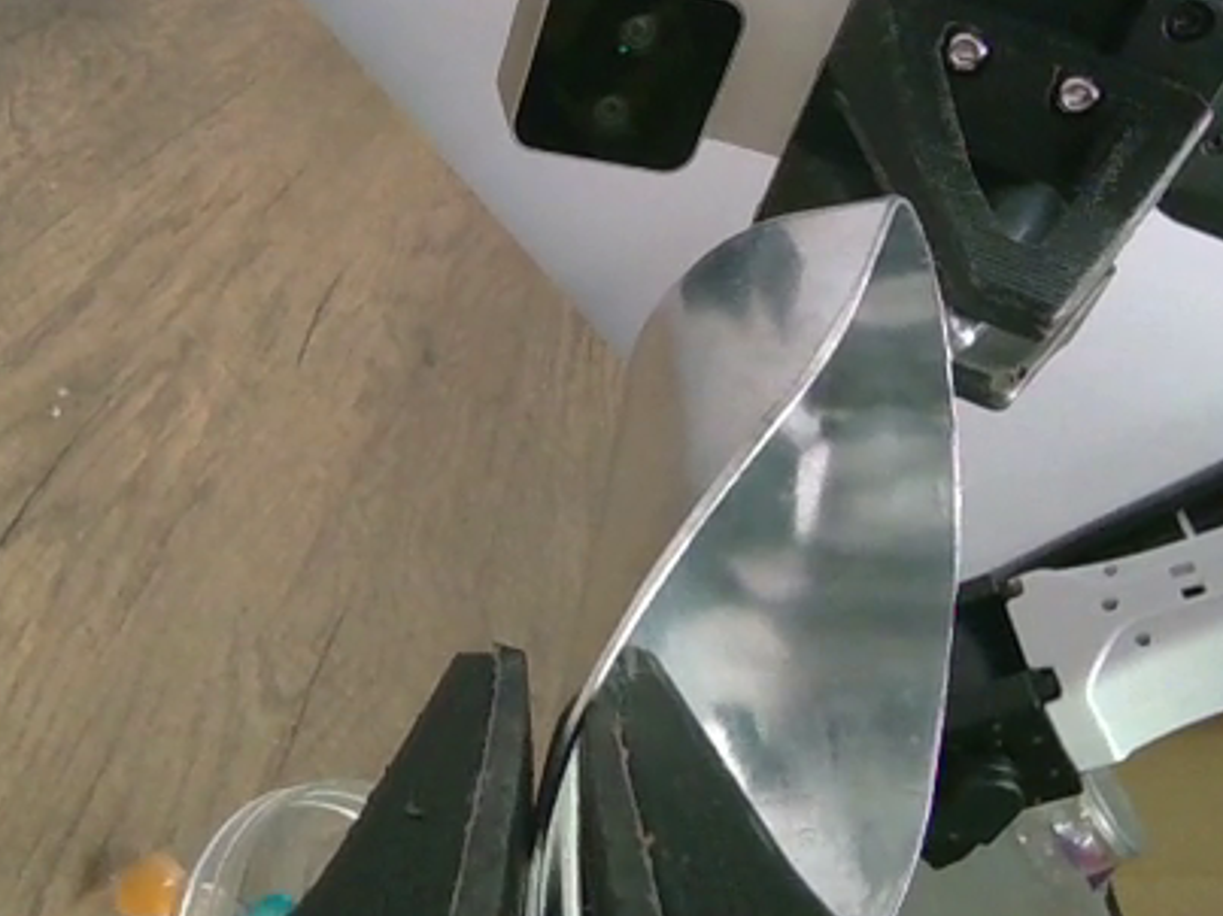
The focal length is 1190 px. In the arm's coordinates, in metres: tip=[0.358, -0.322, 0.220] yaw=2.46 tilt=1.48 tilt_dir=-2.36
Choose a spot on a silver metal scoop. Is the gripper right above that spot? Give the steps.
Silver metal scoop: pixel (781, 517)
Spot straight below the gripper: below the image
Error right in the image ≈ 0.027 m
Error up in the image ≈ 0.038 m
Image right, in the arm's axes = (cos(yaw), sin(yaw)) = (cos(2.46), sin(2.46)) = (-0.777, 0.630)
Image up, in the arm's axes = (-sin(yaw), cos(yaw)) = (-0.630, -0.777)
Move = error right × image right + error up × image up = 0.027 × (-0.777, 0.630) + 0.038 × (-0.630, -0.777) = (-0.045, -0.013) m
New position = tip + move = (0.358, -0.322) + (-0.045, -0.013) = (0.313, -0.335) m
Distance to move = √((-0.045)² + (-0.013)²) = 0.047 m
Lined up (within 0.02 m)? 0.047 ≥ 0.02, so no
